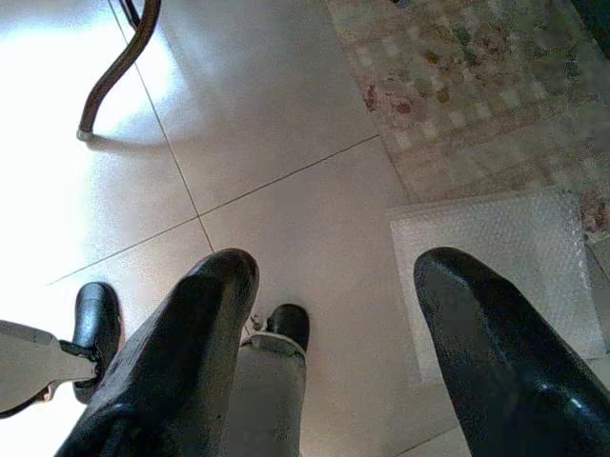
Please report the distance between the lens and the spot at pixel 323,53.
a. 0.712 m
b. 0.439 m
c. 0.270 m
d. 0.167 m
a. 0.712 m

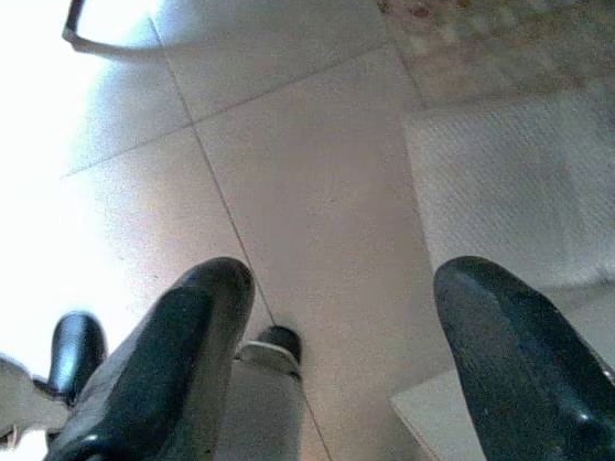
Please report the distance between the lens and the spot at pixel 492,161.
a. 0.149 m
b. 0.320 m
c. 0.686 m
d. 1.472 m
c. 0.686 m

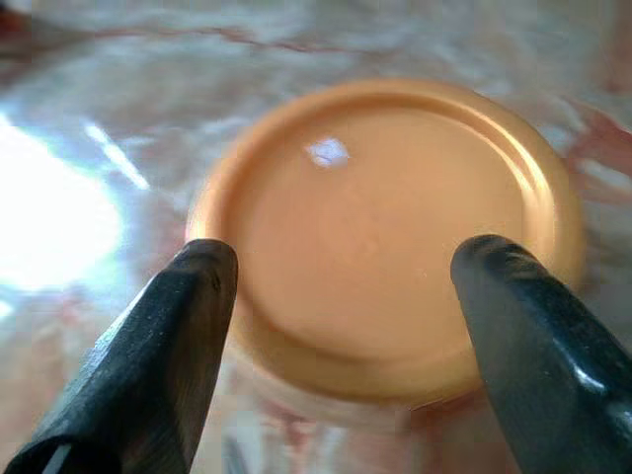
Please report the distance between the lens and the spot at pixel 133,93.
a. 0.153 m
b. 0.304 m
b. 0.304 m

